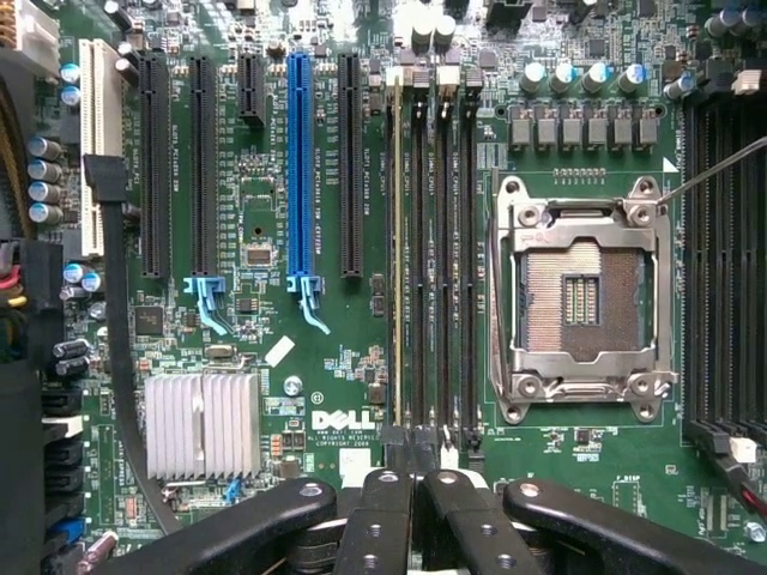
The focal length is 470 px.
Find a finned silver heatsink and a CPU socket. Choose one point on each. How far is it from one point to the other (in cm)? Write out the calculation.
Finned silver heatsink: at (200, 416), depth ≈ 19.3 cm
CPU socket: at (579, 276), depth ≈ 19.4 cm
Gap across the image ≈ 16.6 cm
Depth gap = 19.4 − 19.3 = 0.1 cm
Straight-line distance = √(gap across the image² + depth gap²) = √(16.6² + 0.1²) = 16.6 cm
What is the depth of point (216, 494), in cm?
19.9
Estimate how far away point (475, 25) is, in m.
0.197
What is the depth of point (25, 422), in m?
0.170
